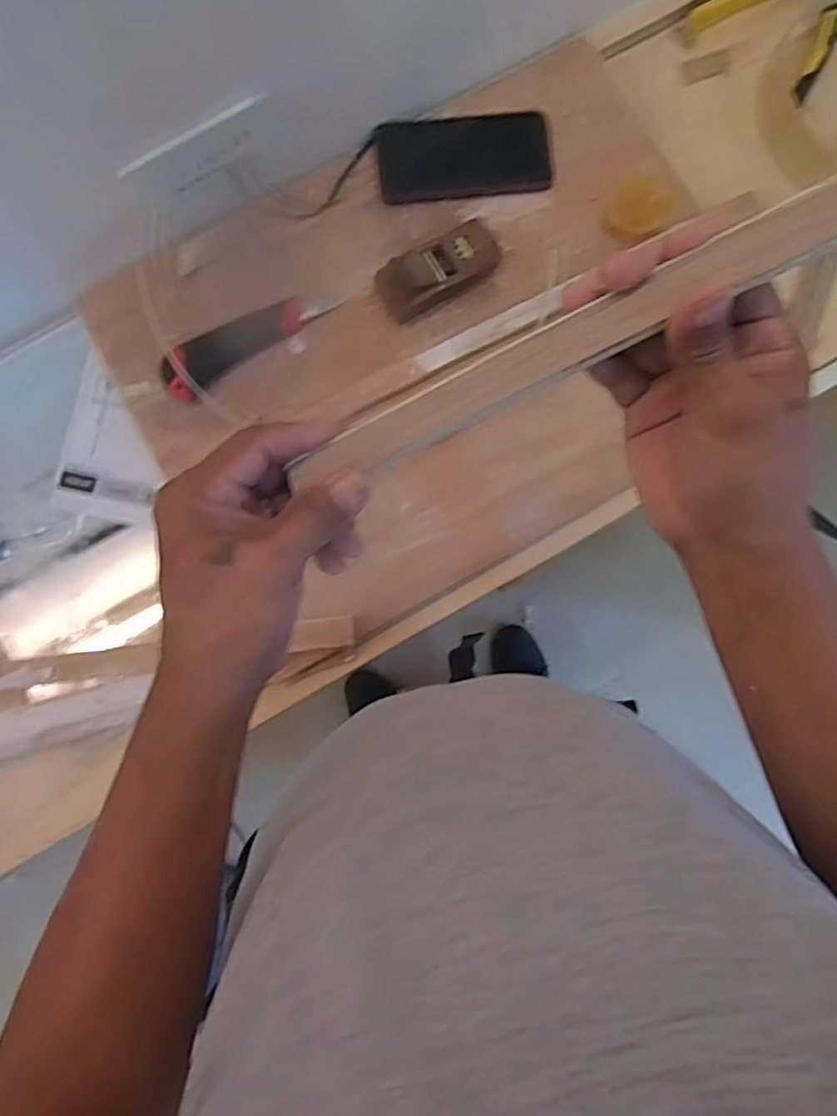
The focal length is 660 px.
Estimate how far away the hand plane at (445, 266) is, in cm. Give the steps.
Opposite edges: (380, 302), (496, 238)
True size across the line of sight ≈ 11.6 cm
Apparent size = √((496 − 380)² + (302 − 238)²) = 132 px
Distance = focal length × true size ÷ apparent size = 660 × 11.6 ÷ 132 = 58.0 cm
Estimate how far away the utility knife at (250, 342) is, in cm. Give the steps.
Opposite edges: (186, 403), (339, 303)
True size across the line of sight ≈ 15.8 cm
Apparent size = √((339 − 186)² + (403 − 303)²) = 183 px
Distance = focal length × true size ÷ apparent size = 660 × 15.8 ÷ 183 = 57.0 cm
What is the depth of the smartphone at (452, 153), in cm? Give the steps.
Opposite edges: (376, 166), (551, 149)
True size across the line of sight ≈ 15.9 cm
Apparent size = √((551 − 376)² + (166 − 149)²) = 176 px
Distance = focal length × true size ÷ apparent size = 660 × 15.9 ÷ 176 = 59.6 cm
